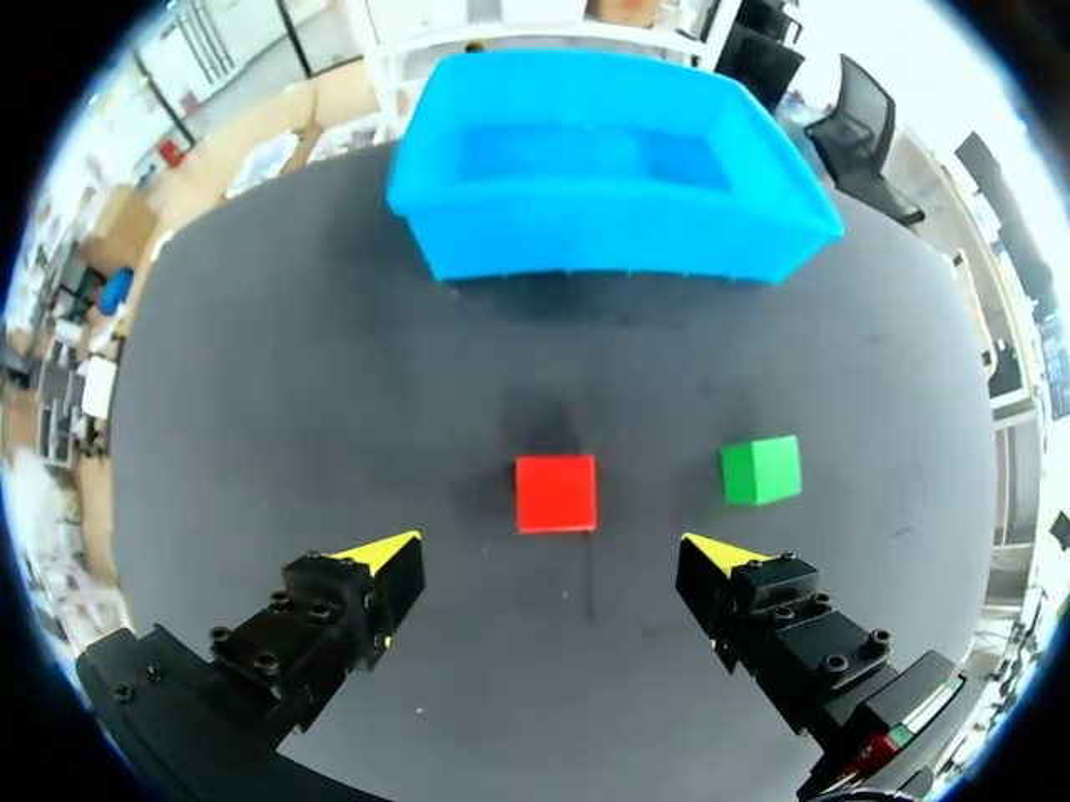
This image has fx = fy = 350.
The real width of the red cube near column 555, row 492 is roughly 3 cm.
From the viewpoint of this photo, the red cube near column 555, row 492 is 13 cm away.
